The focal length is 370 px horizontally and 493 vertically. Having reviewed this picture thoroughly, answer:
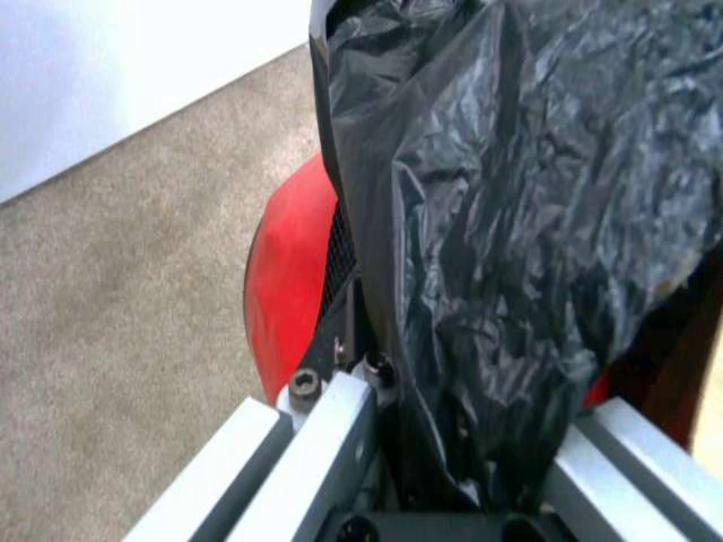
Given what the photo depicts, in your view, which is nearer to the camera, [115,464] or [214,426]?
[115,464]

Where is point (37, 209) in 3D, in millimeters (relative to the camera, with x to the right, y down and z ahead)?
(-379, -50, 429)

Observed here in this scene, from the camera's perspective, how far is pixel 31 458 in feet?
1.116

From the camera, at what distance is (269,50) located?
77.4 centimetres

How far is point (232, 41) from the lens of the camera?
61.4 cm

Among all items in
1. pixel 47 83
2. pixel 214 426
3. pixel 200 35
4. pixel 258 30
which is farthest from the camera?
pixel 258 30

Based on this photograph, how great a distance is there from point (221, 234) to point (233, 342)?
13.4cm

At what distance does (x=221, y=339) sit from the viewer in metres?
0.489

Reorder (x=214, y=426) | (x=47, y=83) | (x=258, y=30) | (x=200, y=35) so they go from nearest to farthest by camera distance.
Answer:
(x=47, y=83), (x=214, y=426), (x=200, y=35), (x=258, y=30)

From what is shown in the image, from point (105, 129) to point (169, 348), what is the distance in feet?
0.740

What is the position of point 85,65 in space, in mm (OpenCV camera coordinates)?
(-288, -159, 384)

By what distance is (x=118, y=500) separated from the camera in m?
0.362

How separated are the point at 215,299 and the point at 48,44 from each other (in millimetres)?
268

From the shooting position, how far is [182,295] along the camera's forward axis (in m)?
0.484

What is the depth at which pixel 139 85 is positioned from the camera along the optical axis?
47.7 cm

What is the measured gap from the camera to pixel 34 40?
32.3cm

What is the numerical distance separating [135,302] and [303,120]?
0.472 meters

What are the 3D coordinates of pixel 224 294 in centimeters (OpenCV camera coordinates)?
(-19.2, 2.9, 52.0)

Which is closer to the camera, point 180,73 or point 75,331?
point 75,331

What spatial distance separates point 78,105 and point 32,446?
26.8cm

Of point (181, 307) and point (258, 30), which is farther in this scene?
point (258, 30)

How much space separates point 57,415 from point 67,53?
0.267 m

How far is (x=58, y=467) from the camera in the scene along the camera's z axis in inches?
13.68
